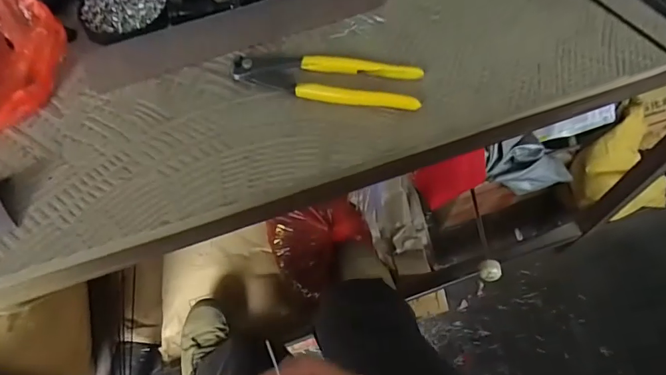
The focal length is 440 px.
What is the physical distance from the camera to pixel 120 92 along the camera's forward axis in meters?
0.390

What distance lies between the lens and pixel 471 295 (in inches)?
43.29

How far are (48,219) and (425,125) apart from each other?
30.1cm

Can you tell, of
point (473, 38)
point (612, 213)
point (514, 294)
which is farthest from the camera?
point (514, 294)

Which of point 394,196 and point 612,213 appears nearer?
point 612,213

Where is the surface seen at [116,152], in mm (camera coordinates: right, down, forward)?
(-176, -28, 356)

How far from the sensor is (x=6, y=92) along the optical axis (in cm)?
35.4

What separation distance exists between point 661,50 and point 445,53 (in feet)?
0.655

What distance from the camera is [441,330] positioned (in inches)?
41.59

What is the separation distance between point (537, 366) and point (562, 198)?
44.6 centimetres

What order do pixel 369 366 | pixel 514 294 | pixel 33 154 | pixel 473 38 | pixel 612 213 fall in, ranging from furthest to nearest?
1. pixel 514 294
2. pixel 612 213
3. pixel 369 366
4. pixel 473 38
5. pixel 33 154

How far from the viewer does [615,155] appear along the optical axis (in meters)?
0.993

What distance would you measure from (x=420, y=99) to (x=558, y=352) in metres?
0.935

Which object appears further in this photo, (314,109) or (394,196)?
(394,196)

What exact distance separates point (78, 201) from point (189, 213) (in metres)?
0.086

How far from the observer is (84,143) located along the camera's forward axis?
0.360 m

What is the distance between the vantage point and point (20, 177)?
1.140 feet

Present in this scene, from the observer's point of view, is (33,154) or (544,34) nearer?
(33,154)

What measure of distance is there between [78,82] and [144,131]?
94mm

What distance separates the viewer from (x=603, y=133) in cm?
105.1

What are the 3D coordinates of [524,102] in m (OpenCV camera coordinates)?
(0.166, -0.073, 0.377)

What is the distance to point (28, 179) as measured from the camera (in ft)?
1.134

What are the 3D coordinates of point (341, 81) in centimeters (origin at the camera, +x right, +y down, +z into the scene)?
(0.8, -9.5, 38.9)
